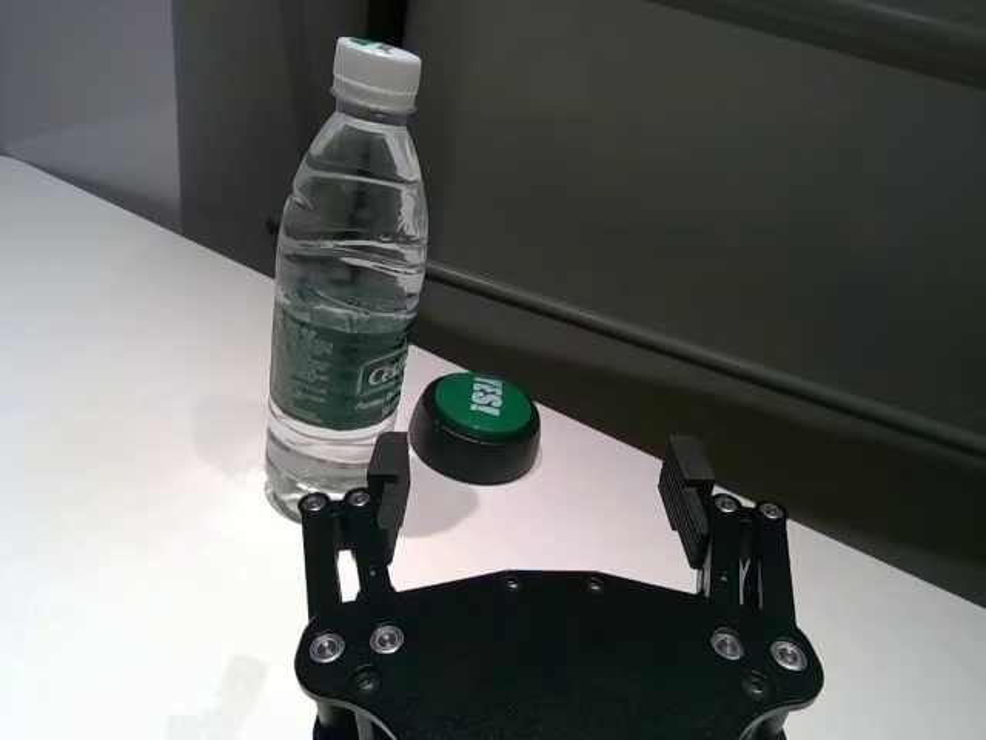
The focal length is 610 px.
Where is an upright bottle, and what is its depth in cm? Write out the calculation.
Location: (345, 285)
Edge pixels: (274, 274), (421, 290)
Span in the image = sqrt((421 - 274)^2 + (290 - 274)^2) = 148 px
Actual span ≈ 6.2 cm
Depth = focal length * actual span / span in the image = 610 * 6.2 / 148 = 25.6 cm
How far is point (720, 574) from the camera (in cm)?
12.6
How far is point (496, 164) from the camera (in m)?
0.83
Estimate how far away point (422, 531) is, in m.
0.32
